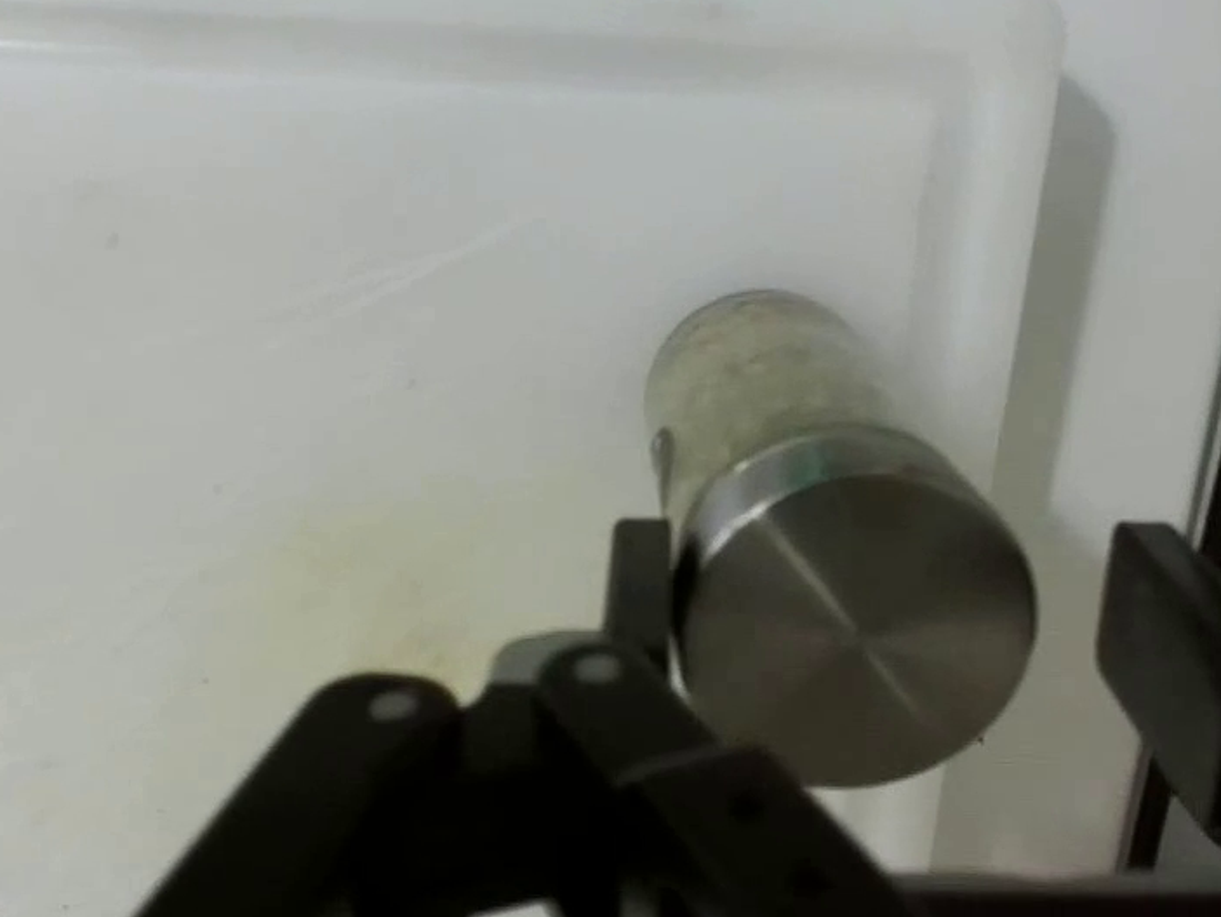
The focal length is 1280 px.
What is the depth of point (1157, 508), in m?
0.30
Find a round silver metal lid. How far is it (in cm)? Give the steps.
Location: (856, 601)
Edges: (828, 433), (880, 781)
Apparent span = √((880 − 828)² + (781 − 433)²) = 352 px
Real span ≈ 4.3 cm
Depth = focal length × real span ÷ apparent span = 1280 × 4.3 ÷ 352 = 15.6 cm
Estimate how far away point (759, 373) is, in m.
0.19
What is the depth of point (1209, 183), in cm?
27.2
